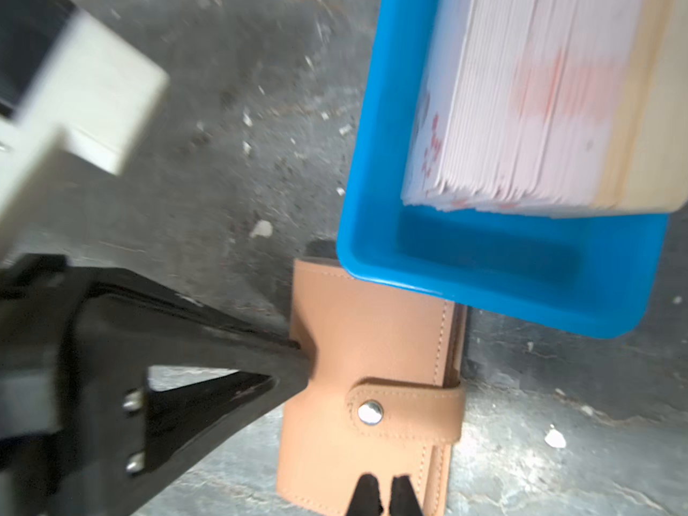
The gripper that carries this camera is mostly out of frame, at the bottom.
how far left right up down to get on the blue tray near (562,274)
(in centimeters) right by 6.9 centimetres and up by 2.8 centimetres
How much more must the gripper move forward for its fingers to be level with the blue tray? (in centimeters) 7.0 centimetres
